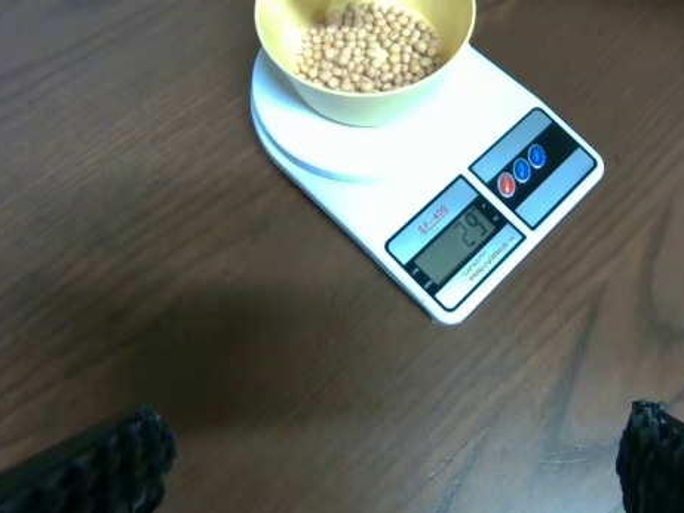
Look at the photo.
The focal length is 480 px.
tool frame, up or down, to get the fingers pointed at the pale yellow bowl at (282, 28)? Up
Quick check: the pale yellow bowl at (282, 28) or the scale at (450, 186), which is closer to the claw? The scale
